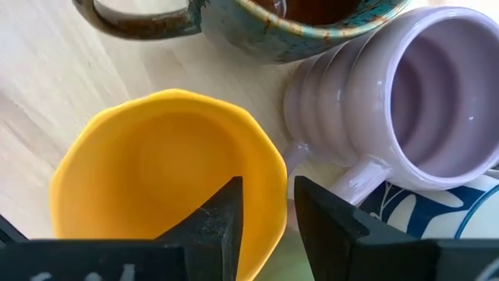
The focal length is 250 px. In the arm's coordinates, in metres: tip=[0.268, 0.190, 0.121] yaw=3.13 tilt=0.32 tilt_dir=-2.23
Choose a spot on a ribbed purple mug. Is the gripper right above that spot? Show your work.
Ribbed purple mug: pixel (422, 93)
Going straight down, the gripper lands at: (271, 186)
Offset right in the image ≈ 0.104 m
Offset up in the image ≈ 0.044 m
Image right, in the arm's axes = (cos(yaw), sin(yaw)) = (cos(3.13), sin(3.13)) = (-1.000, 0.012)
Image up, in the arm's axes = (-sin(yaw), cos(yaw)) = (-0.012, -1.000)
Move = offset right × image right + offset up × image up = 0.104 × (-1.000, 0.012) + 0.044 × (-0.012, -1.000) = (-0.105, -0.043) m
Target = tip + move = (0.268, 0.190) + (-0.105, -0.043) = (0.163, 0.147) m
Length of the move = √((-0.105)² + (-0.043)²) = 0.113 m
Lined up (within 0.02 m)? 0.113 ≥ 0.02, so no
